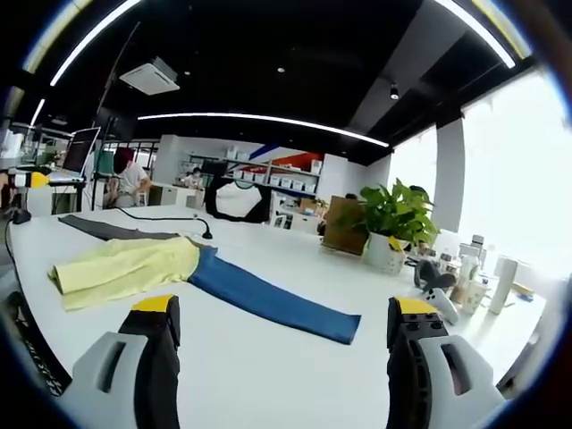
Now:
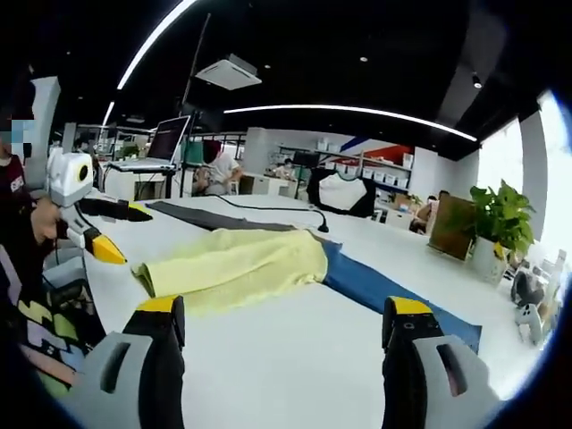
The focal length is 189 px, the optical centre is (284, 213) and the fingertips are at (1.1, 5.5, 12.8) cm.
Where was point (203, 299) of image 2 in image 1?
[90, 295]
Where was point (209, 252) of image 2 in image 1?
[99, 258]
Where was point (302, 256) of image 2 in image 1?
[176, 259]
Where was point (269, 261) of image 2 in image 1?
[144, 264]
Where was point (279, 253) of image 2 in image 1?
[153, 257]
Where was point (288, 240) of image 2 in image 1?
[165, 247]
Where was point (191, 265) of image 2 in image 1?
[83, 268]
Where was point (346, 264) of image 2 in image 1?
[216, 266]
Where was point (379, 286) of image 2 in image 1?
[241, 282]
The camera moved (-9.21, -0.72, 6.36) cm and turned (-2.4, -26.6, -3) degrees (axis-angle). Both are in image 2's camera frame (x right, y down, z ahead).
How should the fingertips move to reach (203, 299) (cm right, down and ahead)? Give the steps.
Same point in image 1: (90, 295)
Lens distortion: too large to triangulate
Depth ≈ 18.8 cm
Right of the camera ≈ -9.4 cm
Down from the camera ≈ 10.0 cm
From the fingertips = (right, down, depth) − fingertips = (-9.4, 10.0, 18.8) − (1.1, 5.5, 12.8) = (-10.5, 4.5, 6.0) cm
Between the fingers? no
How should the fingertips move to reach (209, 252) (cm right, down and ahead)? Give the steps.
Same point in image 1: (99, 258)
Lens distortion: too large to triangulate
Depth ≈ 27.6 cm
Right of the camera ≈ -11.7 cm
Down from the camera ≈ 6.1 cm
From the fingertips = (right, down, depth) − fingertips = (-11.7, 6.1, 27.6) − (1.1, 5.5, 12.8) = (-12.8, 0.6, 14.8) cm
Between the fingers? no
